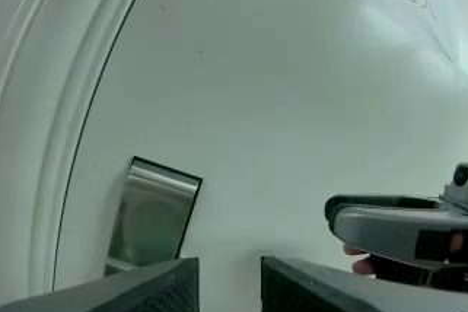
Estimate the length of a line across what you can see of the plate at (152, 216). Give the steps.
Real size: about 6.8 cm
Edge pixels: (117, 214), (184, 235)
Size in pixels = sqrt((184 - 117)^2 + (235 - 214)^2) = 70 px
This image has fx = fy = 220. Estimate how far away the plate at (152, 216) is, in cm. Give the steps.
Depth = focal length * real size / size in pixels = 220 * 6.8 / 70 = 21.4 cm
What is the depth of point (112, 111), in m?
0.201
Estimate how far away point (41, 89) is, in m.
0.176
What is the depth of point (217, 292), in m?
0.220
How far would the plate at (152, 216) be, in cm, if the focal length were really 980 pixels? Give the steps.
Depth = focal length * real size / size in pixels = 980 * 6.8 / 70 = 95.2 cm
